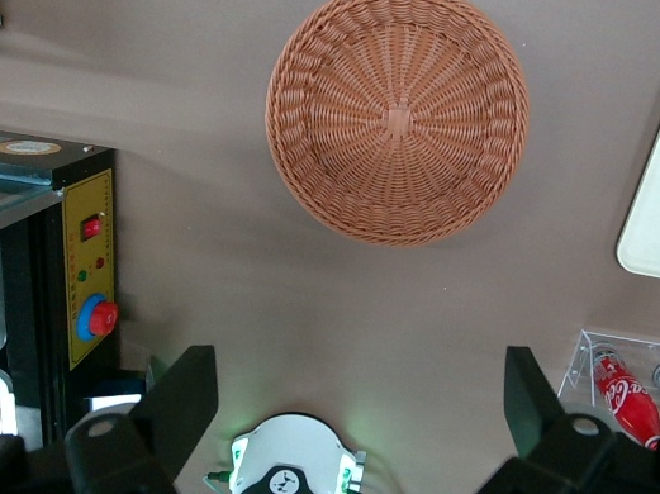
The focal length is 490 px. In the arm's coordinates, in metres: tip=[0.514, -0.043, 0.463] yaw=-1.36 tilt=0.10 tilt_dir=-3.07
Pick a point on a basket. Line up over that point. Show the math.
Basket: pixel (398, 113)
Going straight down, the gripper lands at: (394, 141)
Offset right in the image ≈ 0.006 m
Offset up in the image ≈ 0.033 m
Image right, in the arm's axes = (cos(yaw), sin(yaw)) = (cos(-1.36), sin(-1.36)) = (0.209, -0.978)
Image up, in the arm's axes = (-sin(yaw), cos(yaw)) = (0.978, 0.209)
Move = offset right × image right + offset up × image up = 0.006 × (0.209, -0.978) + 0.033 × (0.978, 0.209) = (0.034, 0.001) m
Target = tip + move = (0.514, -0.043) + (0.034, 0.001) = (0.548, -0.042) m
Length of the move = √(0.034² + 0.001²) = 0.034 m
Lined up already (within 0.02 m)? 0.034 ≥ 0.02, so no
